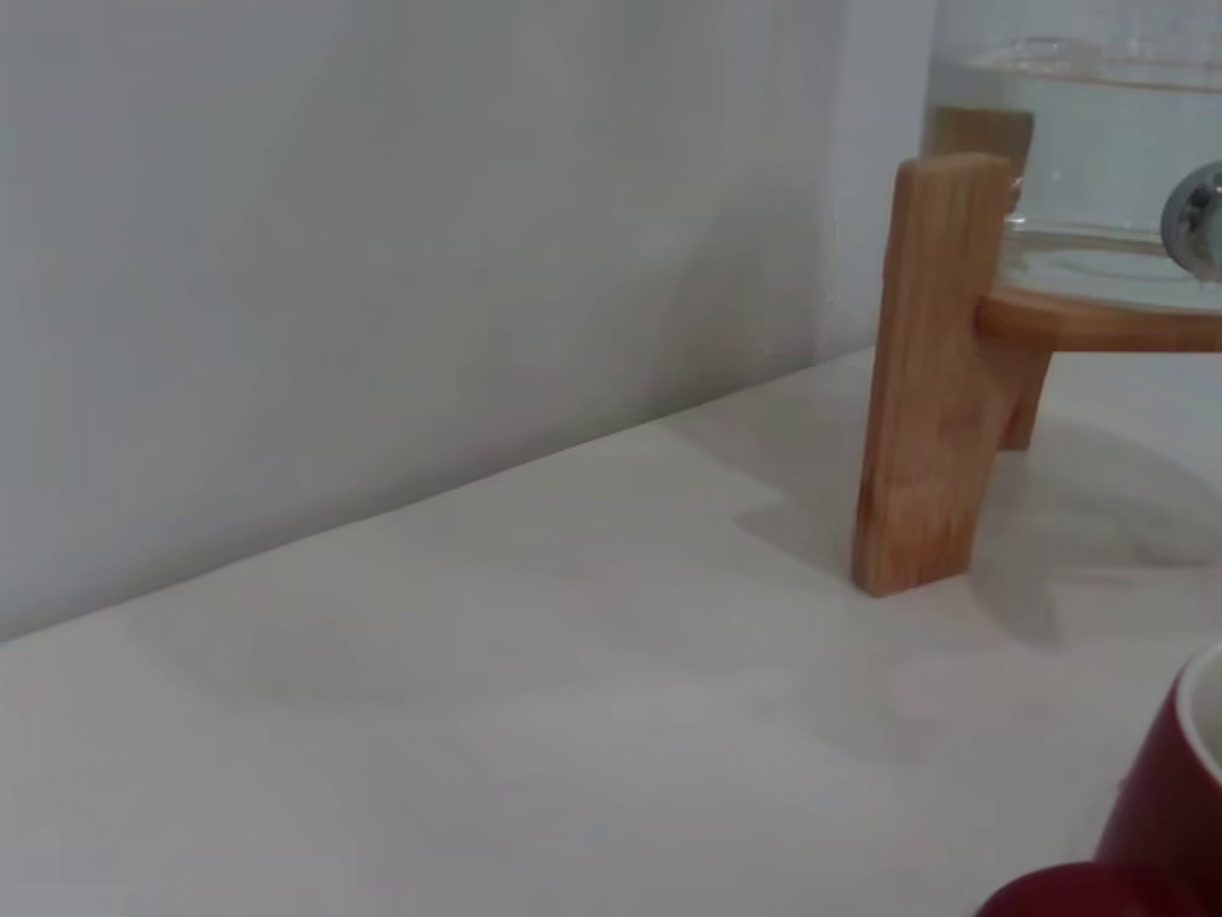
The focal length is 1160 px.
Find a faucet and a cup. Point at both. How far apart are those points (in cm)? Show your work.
Faucet: at (1200, 216), depth ≈ 31.9 cm
Cup: at (1167, 820), depth ≈ 19.2 cm
Gap in the image plane ≈ 14.4 cm
Depth gap = 31.9 − 19.2 = 12.7 cm
Distance = √(gap in the image plane² + depth gap²) = √(14.4² + 12.7²) = 19.2 cm
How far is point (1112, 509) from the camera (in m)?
0.450
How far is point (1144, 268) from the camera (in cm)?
33.9
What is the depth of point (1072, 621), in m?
0.378
